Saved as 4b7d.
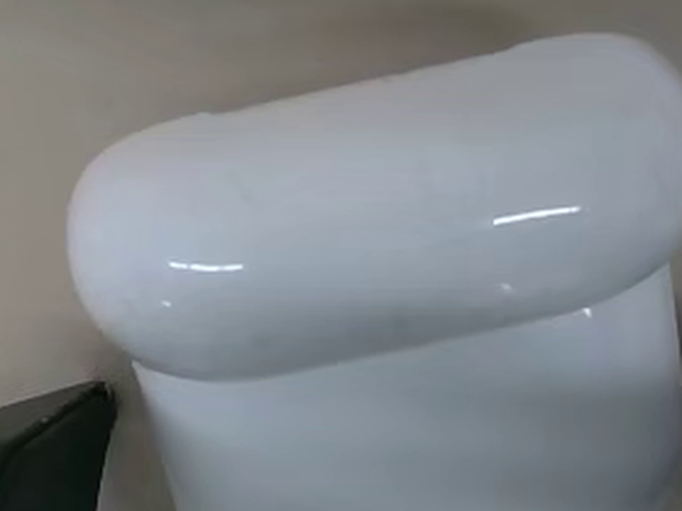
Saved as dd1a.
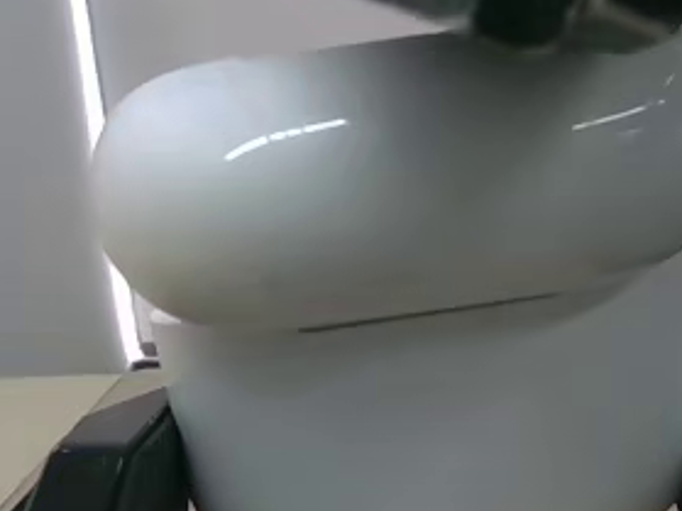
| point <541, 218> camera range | 7.3 centimetres |
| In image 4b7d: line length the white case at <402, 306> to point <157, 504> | 4.0 centimetres |
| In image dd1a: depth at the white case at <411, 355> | 8.2 centimetres |
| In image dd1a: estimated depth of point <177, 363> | 8.6 centimetres |
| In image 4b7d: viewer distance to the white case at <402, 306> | 7.8 centimetres |
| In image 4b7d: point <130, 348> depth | 8.1 centimetres |
